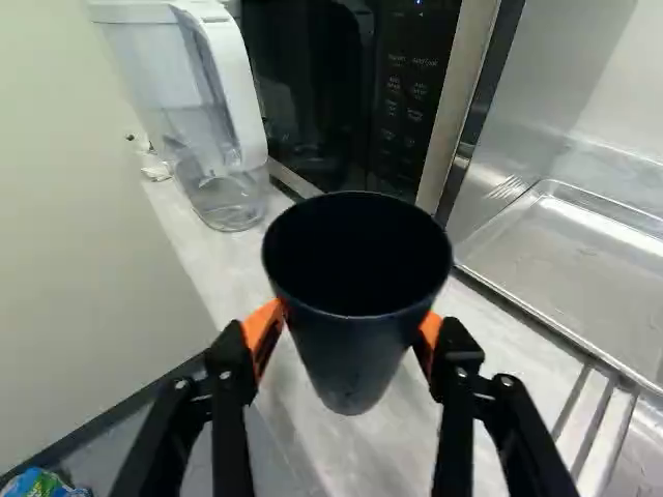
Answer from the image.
1. Say which is nearer to the lens: the surface at (329, 343) or the tabletop at (295, 409). Reply in plain English.
It looks like the surface at (329, 343) is nearer.
2. Say which is nearer to the lens: the dark cup at (354, 357) or the tray at (580, 254). Reply in plain English.
It looks like the dark cup is nearer.
3. Say which is nearer to the lens: the surface at (464, 67) or the surface at (312, 181). Reply in plain English.
It looks like the surface at (464, 67) is nearer.
4. Say which is nearer to the lens: the surface at (449, 456) or the surface at (622, 124). Reply in plain English.
It looks like the surface at (449, 456) is nearer.
5. Say which is nearer to the lens: the surface at (156, 278) or the surface at (102, 413). Reply in plain English.
It looks like the surface at (156, 278) is nearer.
6. Not the pixel distance, the real one: how far is the tabletop at (295, 409) from the tray at (580, 254)? Measure in cm. Round it. Reply in plain English.
The distance is about 42 centimeters.
